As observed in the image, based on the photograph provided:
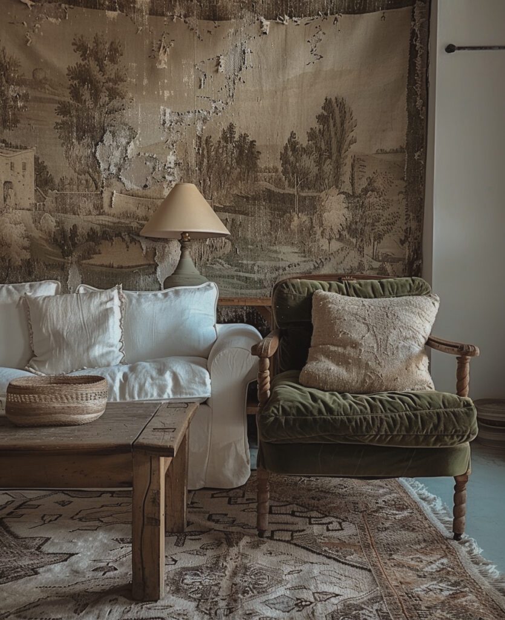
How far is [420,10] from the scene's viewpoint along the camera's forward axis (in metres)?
3.20

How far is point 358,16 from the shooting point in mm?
3223

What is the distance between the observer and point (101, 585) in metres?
1.56

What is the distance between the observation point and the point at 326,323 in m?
2.25

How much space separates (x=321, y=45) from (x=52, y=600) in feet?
9.72

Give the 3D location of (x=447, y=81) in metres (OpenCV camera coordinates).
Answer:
(1.04, -1.22, 3.10)

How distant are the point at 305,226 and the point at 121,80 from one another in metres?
1.32

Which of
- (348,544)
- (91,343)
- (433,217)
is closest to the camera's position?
(348,544)

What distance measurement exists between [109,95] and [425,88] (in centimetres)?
177

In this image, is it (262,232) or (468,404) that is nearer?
(468,404)

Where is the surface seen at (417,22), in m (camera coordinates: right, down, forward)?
(0.91, -1.58, 3.20)

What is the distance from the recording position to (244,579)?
160cm

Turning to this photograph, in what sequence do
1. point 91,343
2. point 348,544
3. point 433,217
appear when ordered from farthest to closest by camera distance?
point 433,217, point 91,343, point 348,544

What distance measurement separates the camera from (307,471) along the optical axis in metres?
1.82

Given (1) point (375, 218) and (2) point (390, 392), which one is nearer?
(2) point (390, 392)

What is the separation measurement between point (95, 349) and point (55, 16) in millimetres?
1949

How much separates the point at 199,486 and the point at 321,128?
6.72ft

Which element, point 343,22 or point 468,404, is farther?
point 343,22

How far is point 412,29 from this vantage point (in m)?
3.21

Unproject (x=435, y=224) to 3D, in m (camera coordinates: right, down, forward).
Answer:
(0.98, -0.46, 3.13)

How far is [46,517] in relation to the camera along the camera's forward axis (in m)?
2.03

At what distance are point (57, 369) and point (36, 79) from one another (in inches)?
67.6

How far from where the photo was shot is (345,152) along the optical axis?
10.7 feet
